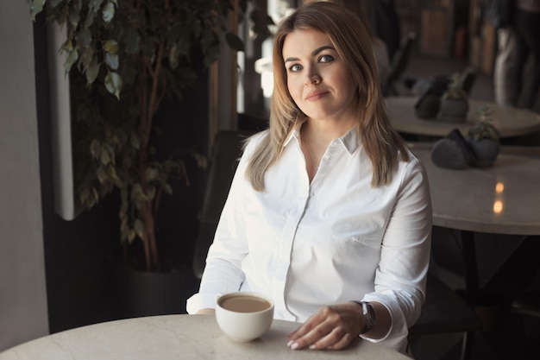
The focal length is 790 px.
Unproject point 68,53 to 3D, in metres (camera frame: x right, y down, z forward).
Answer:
(-0.62, -0.39, 2.42)

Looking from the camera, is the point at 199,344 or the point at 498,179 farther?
the point at 498,179

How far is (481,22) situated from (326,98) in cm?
973

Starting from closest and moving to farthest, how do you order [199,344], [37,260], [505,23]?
[199,344]
[37,260]
[505,23]

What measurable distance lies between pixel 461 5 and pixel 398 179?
1148 centimetres

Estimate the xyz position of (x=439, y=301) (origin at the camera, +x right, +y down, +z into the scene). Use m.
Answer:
(0.50, 0.36, 2.34)

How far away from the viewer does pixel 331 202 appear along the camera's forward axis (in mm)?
1752

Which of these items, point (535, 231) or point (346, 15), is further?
point (535, 231)

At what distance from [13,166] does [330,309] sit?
1.38 m

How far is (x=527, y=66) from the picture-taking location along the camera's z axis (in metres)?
7.15

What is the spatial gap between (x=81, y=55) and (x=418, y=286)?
1311 mm

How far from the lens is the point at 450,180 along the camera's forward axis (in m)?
2.60

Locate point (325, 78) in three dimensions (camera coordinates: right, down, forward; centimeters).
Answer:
(12, -22, 173)

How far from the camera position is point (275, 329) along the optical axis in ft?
4.64

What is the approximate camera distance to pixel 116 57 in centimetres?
243

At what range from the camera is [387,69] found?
5500mm

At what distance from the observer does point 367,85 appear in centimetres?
177

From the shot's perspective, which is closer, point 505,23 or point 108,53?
point 108,53

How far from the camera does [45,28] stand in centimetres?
258

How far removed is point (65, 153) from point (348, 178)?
4.09 ft

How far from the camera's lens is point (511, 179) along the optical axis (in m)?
2.65

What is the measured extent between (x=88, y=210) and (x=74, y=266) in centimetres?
22

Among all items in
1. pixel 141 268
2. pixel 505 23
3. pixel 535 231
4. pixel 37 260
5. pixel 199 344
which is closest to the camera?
pixel 199 344
